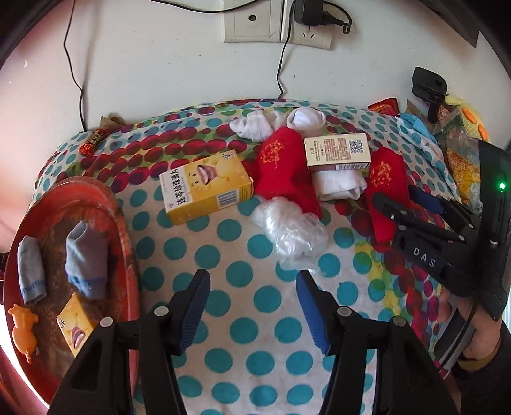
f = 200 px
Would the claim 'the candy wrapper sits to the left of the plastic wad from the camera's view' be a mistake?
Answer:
no
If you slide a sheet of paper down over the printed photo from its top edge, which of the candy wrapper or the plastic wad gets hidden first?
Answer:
the candy wrapper
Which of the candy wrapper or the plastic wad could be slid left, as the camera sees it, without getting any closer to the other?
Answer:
the candy wrapper
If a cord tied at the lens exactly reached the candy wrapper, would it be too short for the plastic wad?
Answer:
no
